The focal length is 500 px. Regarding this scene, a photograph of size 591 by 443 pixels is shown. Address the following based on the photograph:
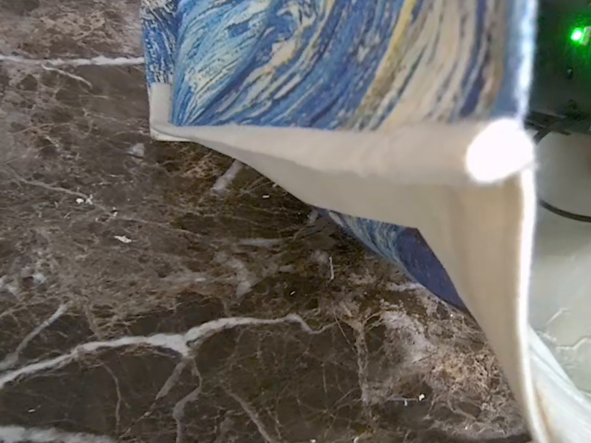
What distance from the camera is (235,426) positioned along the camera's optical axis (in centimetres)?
23.8

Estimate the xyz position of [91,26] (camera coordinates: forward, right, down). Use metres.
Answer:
(0.328, -0.114, -0.108)

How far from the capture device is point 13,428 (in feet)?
0.757

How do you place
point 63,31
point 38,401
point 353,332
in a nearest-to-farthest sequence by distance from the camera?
point 38,401
point 353,332
point 63,31

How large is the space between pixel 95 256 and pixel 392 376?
0.507 ft

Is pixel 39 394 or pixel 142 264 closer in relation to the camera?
pixel 39 394

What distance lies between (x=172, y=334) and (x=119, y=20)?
188 millimetres

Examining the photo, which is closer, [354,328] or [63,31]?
[354,328]

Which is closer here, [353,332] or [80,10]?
[353,332]

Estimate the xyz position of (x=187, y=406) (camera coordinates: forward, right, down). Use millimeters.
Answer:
(240, -44, 77)

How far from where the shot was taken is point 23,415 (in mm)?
233

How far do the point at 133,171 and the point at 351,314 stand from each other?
13.4 centimetres

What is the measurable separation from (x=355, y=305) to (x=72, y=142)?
167mm

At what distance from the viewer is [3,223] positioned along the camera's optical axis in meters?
0.268

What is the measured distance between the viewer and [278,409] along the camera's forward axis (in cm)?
24.3

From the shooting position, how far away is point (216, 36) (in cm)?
19.0

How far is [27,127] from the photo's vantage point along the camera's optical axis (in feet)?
0.960

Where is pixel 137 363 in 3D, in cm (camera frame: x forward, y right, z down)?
(24.7, -6.6, 6.0)

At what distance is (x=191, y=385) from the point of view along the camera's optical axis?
24.4cm

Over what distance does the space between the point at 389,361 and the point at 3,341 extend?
0.171 meters

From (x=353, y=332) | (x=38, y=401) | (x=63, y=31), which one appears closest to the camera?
(x=38, y=401)

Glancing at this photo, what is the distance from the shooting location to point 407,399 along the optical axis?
0.252 m

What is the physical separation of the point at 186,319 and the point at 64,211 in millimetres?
78
